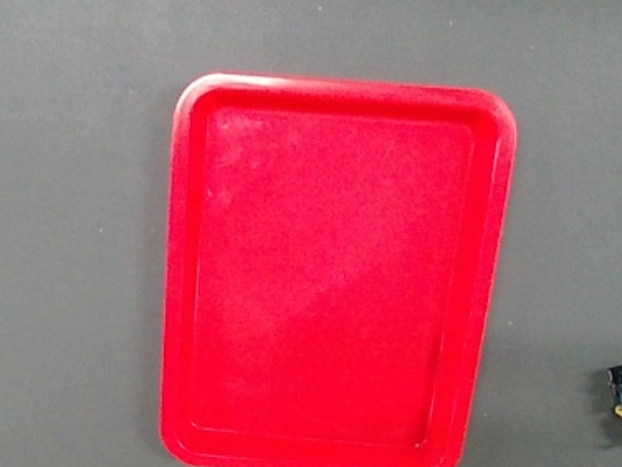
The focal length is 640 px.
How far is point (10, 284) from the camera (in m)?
0.565
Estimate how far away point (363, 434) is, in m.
0.579
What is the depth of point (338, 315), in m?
0.555
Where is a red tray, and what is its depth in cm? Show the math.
Position in the image: (336, 206)
Endpoints: (168, 267), (490, 290)
Apparent size = sqrt((490 - 168)**2 + (290 - 267)**2) = 323 px
True size ~ 26.4 cm
Distance = focal length * true size / apparent size = 640 * 26.4 / 323 = 52.3 cm
